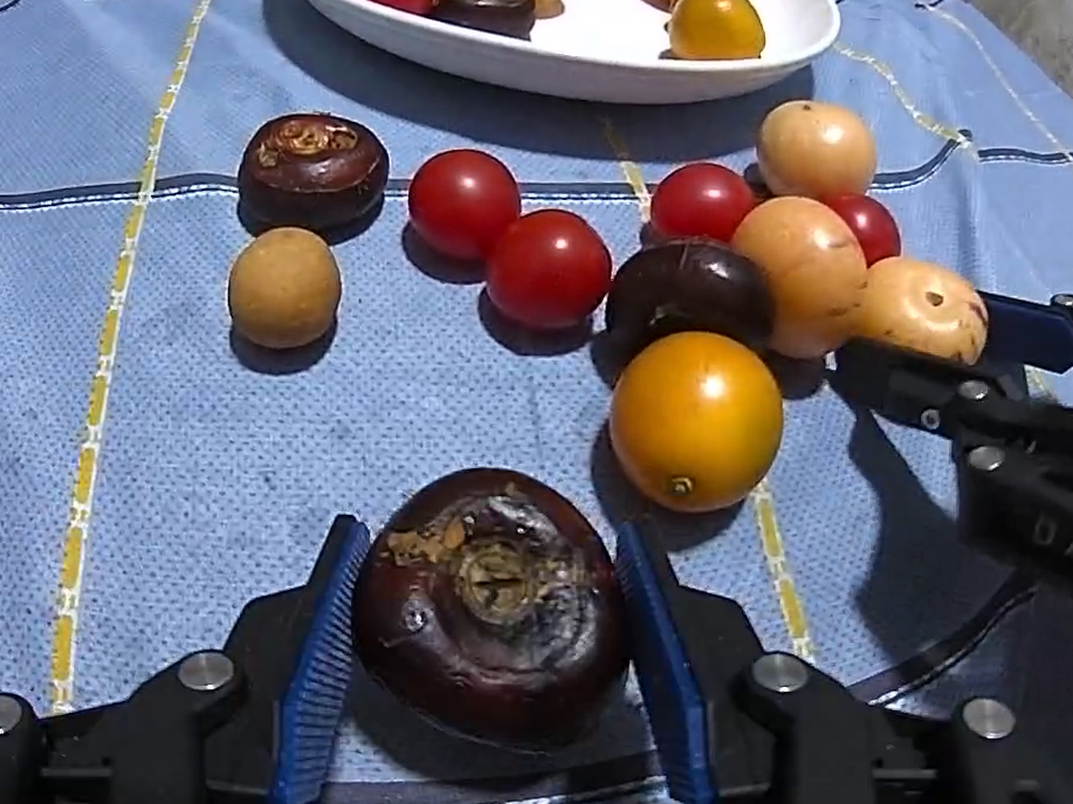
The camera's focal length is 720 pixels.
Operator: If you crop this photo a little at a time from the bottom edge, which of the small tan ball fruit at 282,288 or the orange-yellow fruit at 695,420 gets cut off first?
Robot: the orange-yellow fruit
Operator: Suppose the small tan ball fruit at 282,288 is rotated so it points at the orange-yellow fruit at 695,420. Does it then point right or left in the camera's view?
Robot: right
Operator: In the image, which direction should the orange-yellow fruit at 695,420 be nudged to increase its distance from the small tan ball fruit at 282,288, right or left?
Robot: right
